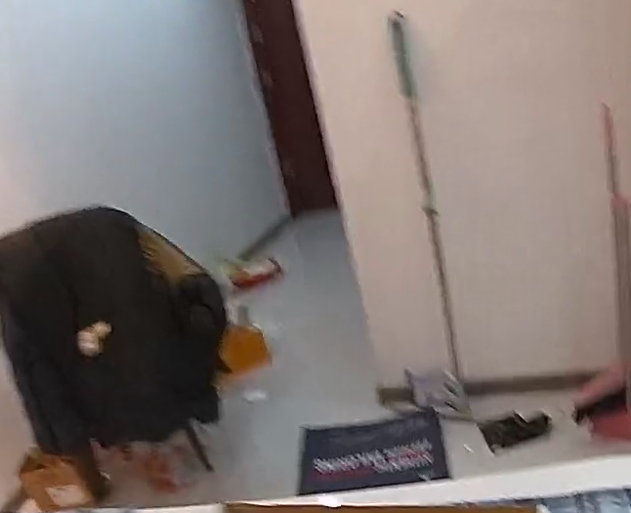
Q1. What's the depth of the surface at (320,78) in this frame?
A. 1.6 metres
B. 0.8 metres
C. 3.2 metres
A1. A

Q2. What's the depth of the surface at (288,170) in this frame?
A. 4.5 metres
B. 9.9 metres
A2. A

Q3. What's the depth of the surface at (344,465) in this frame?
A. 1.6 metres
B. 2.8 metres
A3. A

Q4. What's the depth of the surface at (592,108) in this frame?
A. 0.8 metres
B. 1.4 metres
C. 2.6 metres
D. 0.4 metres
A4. B

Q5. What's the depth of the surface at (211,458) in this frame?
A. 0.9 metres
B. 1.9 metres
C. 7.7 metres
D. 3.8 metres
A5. B

